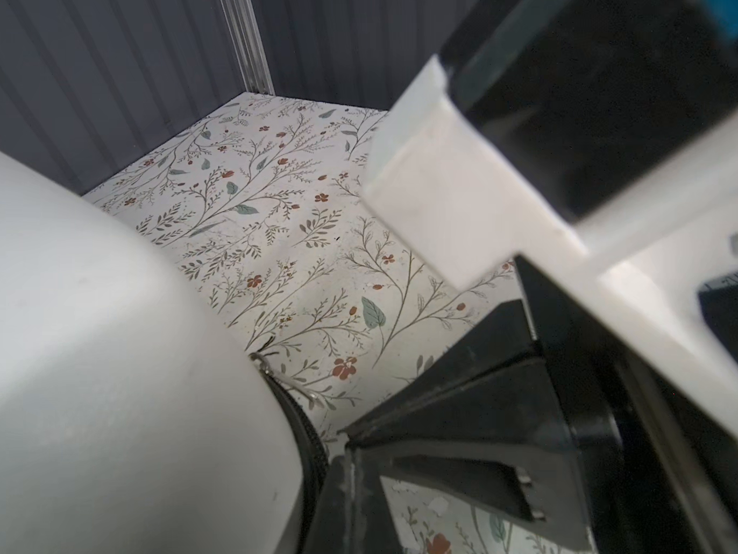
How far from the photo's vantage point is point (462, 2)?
465 mm

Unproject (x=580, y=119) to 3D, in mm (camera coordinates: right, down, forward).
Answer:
(27, -19, 47)

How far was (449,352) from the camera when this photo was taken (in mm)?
123

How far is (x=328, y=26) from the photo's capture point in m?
0.573

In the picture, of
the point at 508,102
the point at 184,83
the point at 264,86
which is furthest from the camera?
the point at 264,86

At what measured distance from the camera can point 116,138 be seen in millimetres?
526

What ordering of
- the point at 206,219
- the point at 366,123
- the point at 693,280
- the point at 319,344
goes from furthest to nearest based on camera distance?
the point at 366,123, the point at 206,219, the point at 319,344, the point at 693,280

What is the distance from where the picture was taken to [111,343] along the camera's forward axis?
60 millimetres

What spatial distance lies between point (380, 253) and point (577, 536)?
0.253 metres

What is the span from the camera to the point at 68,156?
48.0 centimetres

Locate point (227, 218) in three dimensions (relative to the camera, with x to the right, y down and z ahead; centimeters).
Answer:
(-16.2, -6.2, 40.6)

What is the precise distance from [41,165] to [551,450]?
0.631 meters

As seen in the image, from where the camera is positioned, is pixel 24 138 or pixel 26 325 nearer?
pixel 26 325

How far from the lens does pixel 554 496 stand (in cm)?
10.8

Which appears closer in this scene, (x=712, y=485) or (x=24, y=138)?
(x=712, y=485)

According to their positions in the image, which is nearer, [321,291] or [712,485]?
[712,485]

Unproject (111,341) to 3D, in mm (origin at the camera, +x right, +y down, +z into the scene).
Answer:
(-44, 10, 60)

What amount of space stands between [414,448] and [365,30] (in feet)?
1.942

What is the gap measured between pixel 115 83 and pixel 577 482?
2.180 ft

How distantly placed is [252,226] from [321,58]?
1.252ft

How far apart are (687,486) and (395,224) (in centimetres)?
7.6

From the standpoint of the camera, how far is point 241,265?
1.161 feet

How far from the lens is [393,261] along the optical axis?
0.337 metres
